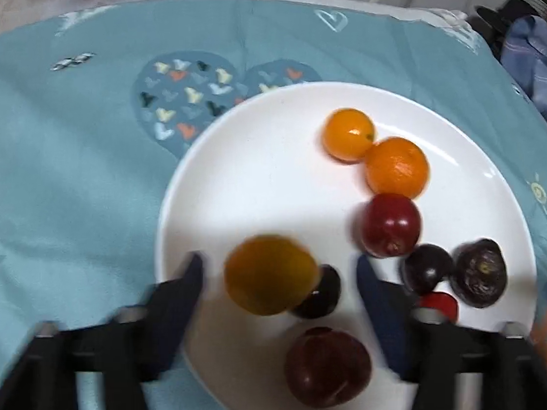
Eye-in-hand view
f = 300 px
Direction check: does moving the white plate near 258,171 to the small orange fruit near 347,136 mean going left or right in the image?
(A) right (B) left
(A) right
Given that the white plate near 258,171 won't move, must the red fruit near 391,224 go left or right to reach it?
(A) right (B) left
(B) left
Moving the small orange fruit near 347,136 toward the red fruit near 391,224: up or down, as seen in the picture?
(A) down (B) up
(A) down
Is the small orange fruit near 347,136 small enough across to fit between gripper fingers set to 2 centimetres?
(A) Yes (B) No
(B) No
